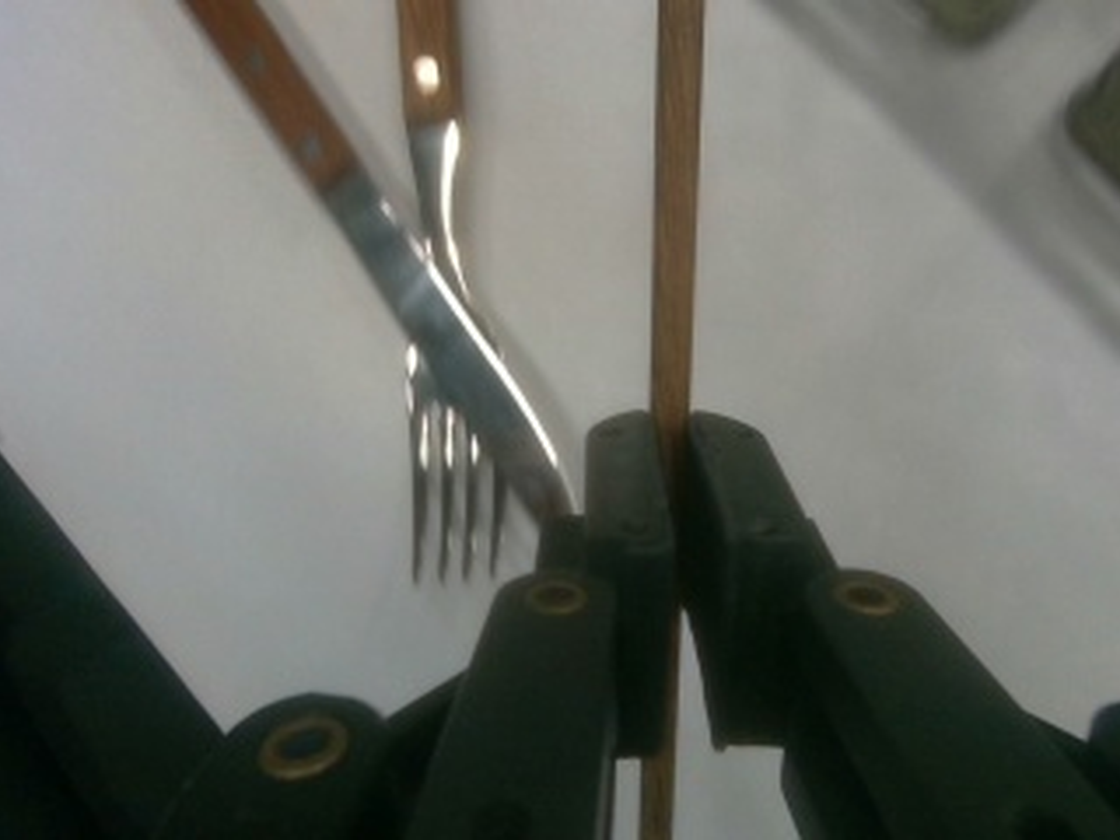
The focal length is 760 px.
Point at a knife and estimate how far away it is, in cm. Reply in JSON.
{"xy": [474, 379], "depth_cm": 17.7}
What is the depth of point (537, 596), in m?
0.069
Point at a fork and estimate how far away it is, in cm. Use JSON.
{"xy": [446, 439], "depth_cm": 17.8}
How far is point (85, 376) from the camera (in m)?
0.187
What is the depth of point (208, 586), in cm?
17.9
